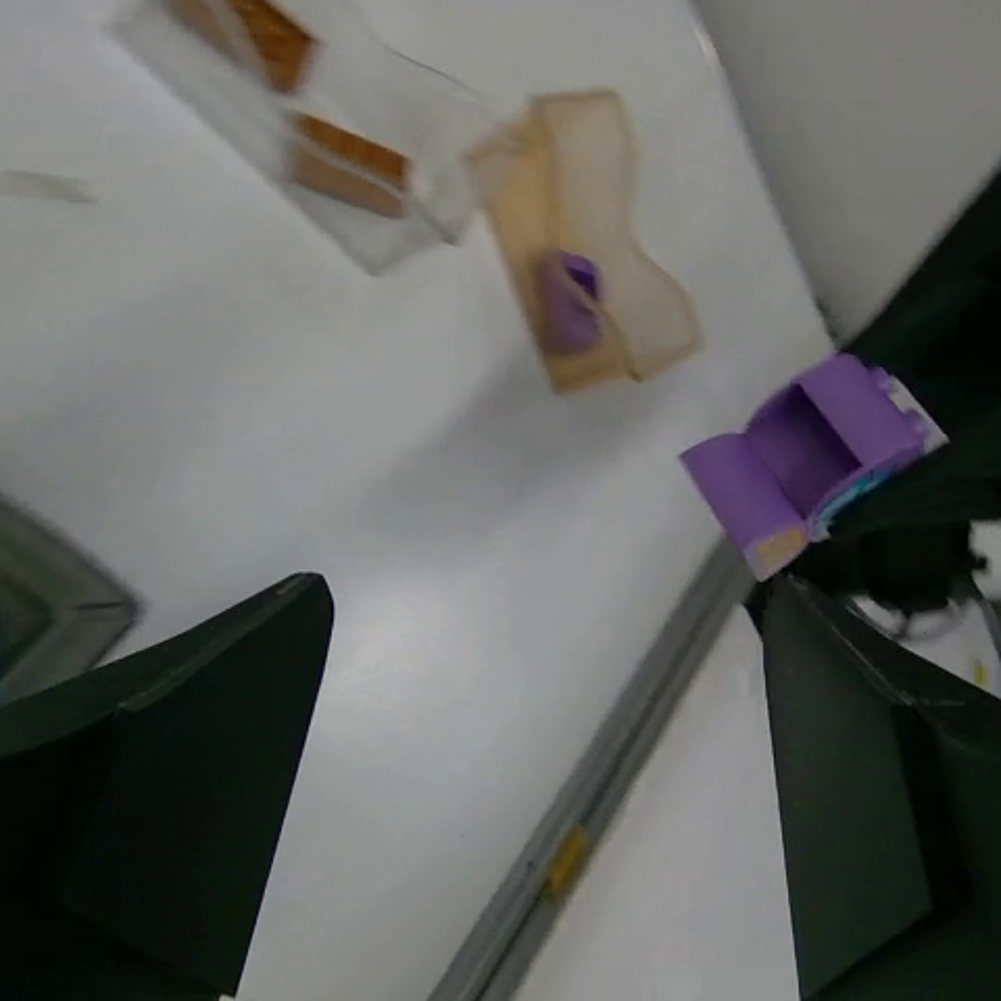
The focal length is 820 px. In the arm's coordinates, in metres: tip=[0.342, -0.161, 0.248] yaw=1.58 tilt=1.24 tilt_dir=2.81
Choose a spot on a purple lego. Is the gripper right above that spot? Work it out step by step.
Purple lego: at (828, 436)
Where the gripper would land: (122, 641)
Error right in the picture ≈ 0.102 m
Error up in the picture ≈ 0.052 m
Picture right, in the arm's axes = (cos(yaw), sin(yaw)) = (cos(1.58), sin(1.58)) = (-0.009, 1.000)
Picture up, in the arm's axes = (-sin(yaw), cos(yaw)) = (-1.000, -0.009)
Move = error right * picture right + error up * picture up = 0.102 * (-0.009, 1.000) + 0.052 * (-1.000, -0.009) = (-0.053, 0.102) m
Goal = tip + move = (0.342, -0.161) + (-0.053, 0.102) = (0.289, -0.059) m
Length of the move = sqrt((-0.053)^2 + 0.102^2) = 0.115 m
Lined up (within 0.02 m)? 0.115 >= 0.02, so no
